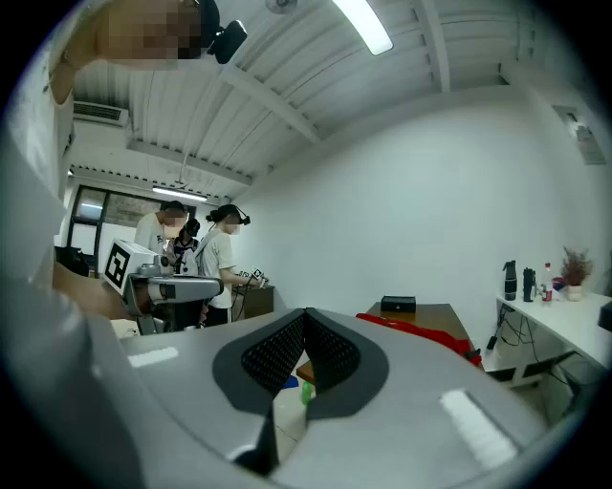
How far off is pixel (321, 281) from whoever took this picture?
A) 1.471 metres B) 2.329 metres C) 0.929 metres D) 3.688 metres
A)
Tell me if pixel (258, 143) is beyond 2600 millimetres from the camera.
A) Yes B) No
B)
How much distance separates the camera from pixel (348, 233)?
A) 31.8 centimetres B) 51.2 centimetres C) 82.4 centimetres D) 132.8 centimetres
D)
